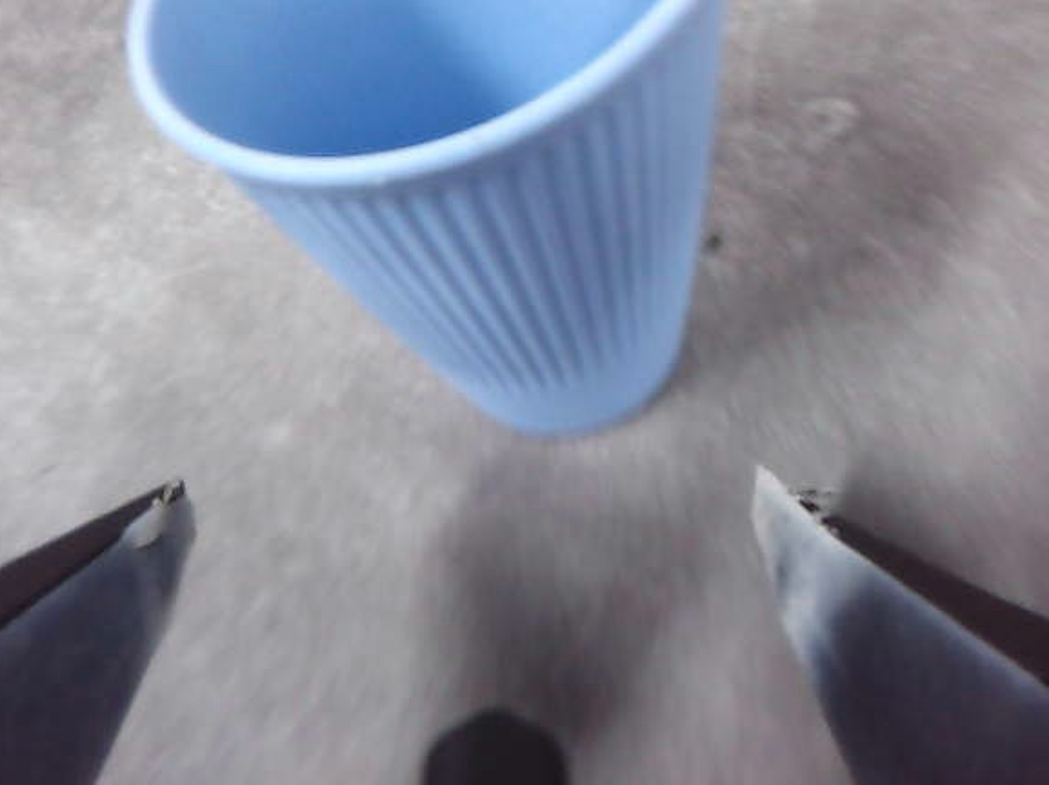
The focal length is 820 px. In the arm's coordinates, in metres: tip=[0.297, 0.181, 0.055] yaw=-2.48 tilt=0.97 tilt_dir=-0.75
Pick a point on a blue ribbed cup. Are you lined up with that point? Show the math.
Blue ribbed cup: pixel (464, 104)
Going straight down, the gripper lands at: (526, 584)
Offset right in the picture ≈ -0.001 m
Offset up in the picture ≈ 0.086 m
Picture right, in the arm's axes = (cos(yaw), sin(yaw)) = (cos(-2.48), sin(-2.48)) = (-0.789, -0.614)
Picture up, in the arm's axes = (-sin(yaw), cos(yaw)) = (0.614, -0.789)
Move = offset right × picture right + offset up × picture up = -0.001 × (-0.789, -0.614) + 0.086 × (0.614, -0.789) = (0.054, -0.067) m
Target = tip + move = (0.297, 0.181) + (0.054, -0.067) = (0.351, 0.114) m
Distance to move = √(0.054² + (-0.067)²) = 0.086 m
Lined up (within 0.02 m)? 0.086 ≥ 0.02, so no
